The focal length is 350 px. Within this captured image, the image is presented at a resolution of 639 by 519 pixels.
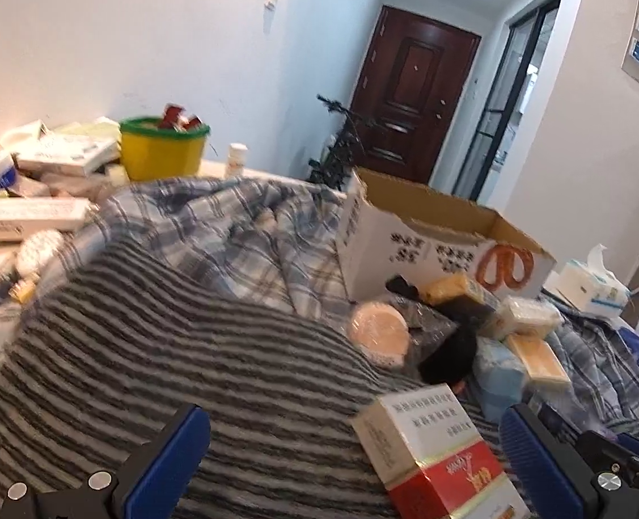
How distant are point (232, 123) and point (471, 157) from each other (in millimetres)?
2283

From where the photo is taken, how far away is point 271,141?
188.4cm

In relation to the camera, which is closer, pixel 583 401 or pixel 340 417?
pixel 340 417

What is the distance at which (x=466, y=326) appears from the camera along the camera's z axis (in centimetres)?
24.3

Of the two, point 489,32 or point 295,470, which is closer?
point 295,470

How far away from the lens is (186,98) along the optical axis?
3.197 ft

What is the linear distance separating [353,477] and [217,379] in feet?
0.258

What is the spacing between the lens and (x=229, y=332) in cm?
19.3

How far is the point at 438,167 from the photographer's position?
3.895 metres

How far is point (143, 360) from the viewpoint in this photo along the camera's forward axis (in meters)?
0.158

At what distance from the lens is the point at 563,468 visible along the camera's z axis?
58mm

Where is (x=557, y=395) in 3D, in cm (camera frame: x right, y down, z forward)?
(19.0, 10.5, 21.7)

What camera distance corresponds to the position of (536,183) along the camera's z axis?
141.0 cm

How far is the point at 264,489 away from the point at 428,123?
14.155 ft

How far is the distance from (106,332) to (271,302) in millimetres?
154

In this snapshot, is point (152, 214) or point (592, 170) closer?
point (152, 214)

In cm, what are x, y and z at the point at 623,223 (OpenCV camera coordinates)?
(159.7, -26.0, 132.8)
